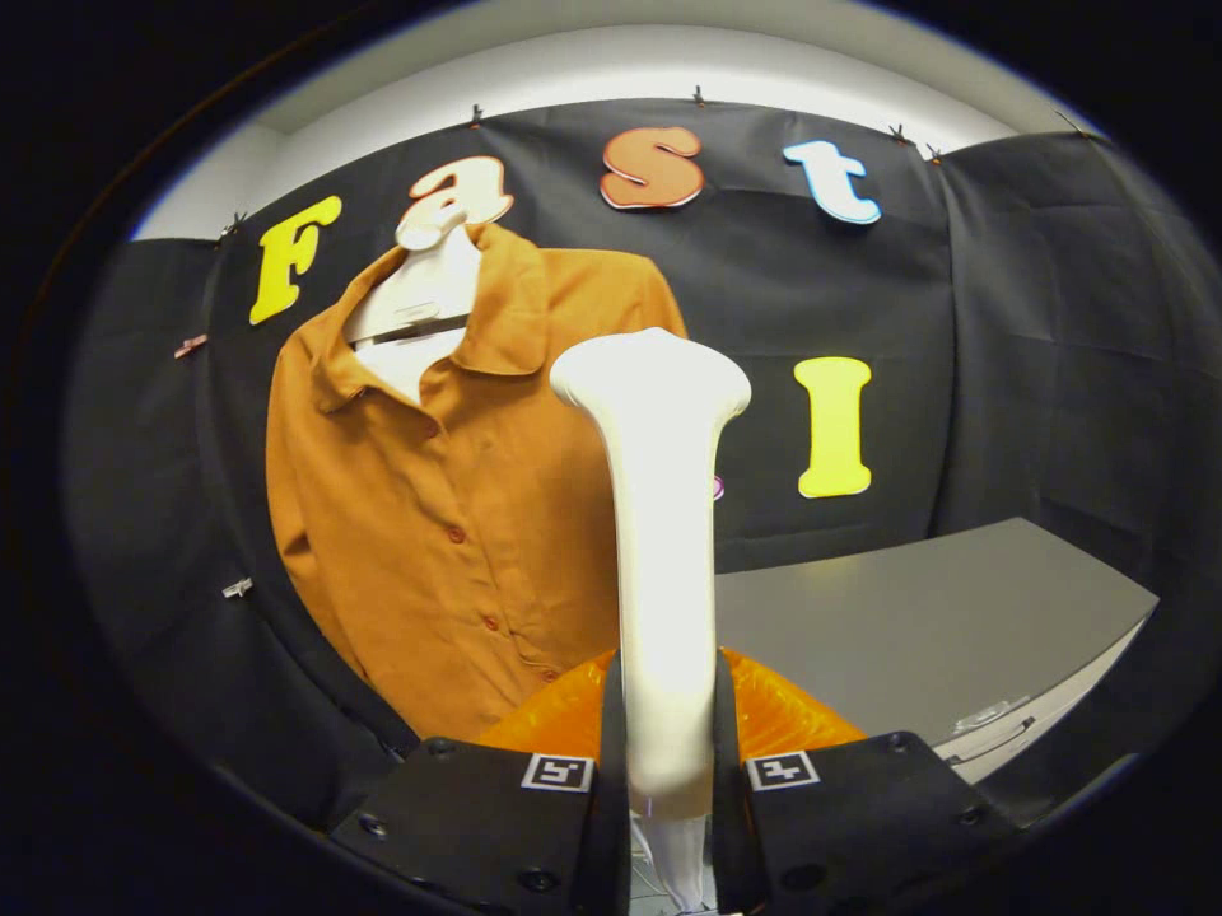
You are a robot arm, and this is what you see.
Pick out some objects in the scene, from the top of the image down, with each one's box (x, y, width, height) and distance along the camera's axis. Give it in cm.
- white clothes hanger: [342, 201, 139, 148], 27.8 cm
- brown button shirt: [266, 224, 419, 515], 30.7 cm
- yellow letter: [794, 357, 77, 142], 75.9 cm

